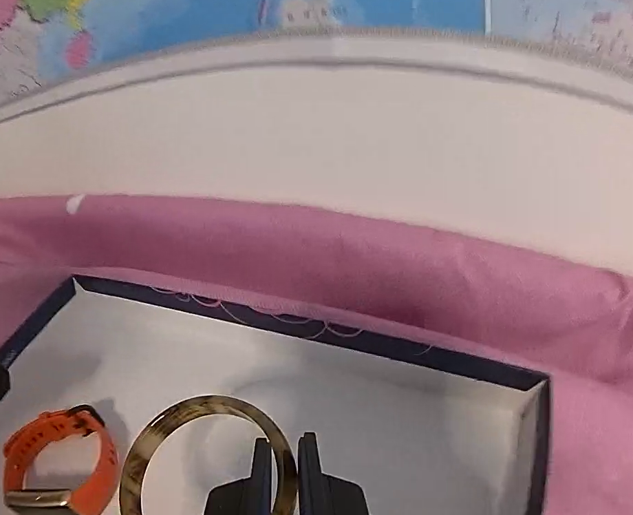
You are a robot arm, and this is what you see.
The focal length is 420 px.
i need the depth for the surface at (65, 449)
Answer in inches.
Roughly 7.0in.
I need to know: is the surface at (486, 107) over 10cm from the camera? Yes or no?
Yes.
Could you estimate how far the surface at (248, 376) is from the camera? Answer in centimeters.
20.9cm from the camera.
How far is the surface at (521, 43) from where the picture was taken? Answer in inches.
About 6.6in from the camera.
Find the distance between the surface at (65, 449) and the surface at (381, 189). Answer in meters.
It's about 0.230m.
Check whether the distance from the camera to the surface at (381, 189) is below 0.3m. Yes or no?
Yes.
